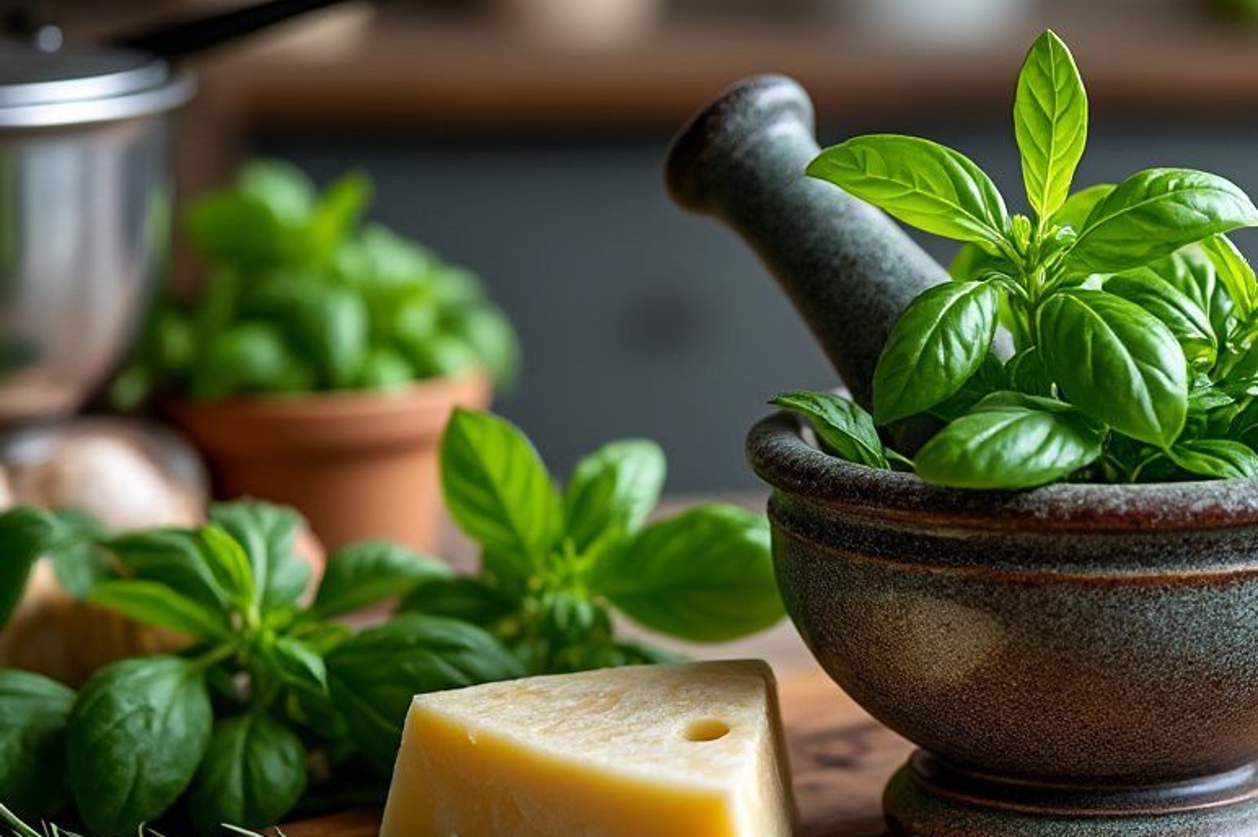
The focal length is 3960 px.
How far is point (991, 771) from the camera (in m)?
0.843
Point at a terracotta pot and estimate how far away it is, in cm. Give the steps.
Pixel: (336, 453)
Endpoints: (160, 409), (437, 463)
Size in the image = sqrt((437 - 160)^2 + (463 - 409)^2) = 282 px
True size: about 7.7 cm
Depth = focal length * true size / size in the image = 3960 * 7.7 / 282 = 108.1 cm
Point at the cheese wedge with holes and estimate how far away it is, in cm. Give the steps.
Pixel: (610, 797)
Endpoints: (395, 771), (789, 823)
Size in the image = sqrt((789 - 395)^2 + (823 - 771)^2) = 397 px
True size: about 8.1 cm
Depth = focal length * true size / size in the image = 3960 * 8.1 / 397 = 80.8 cm
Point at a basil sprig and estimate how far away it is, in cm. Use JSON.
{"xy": [1131, 321], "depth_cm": 78.9}
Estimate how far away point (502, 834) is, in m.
0.814
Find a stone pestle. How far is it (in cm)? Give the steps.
Pixel: (800, 219)
Endpoints: (708, 105), (887, 333)
Size in the image = sqrt((887 - 708)^2 + (333 - 105)^2) = 290 px
True size: about 6.5 cm
Depth = focal length * true size / size in the image = 3960 * 6.5 / 290 = 88.8 cm
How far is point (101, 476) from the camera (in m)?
1.006
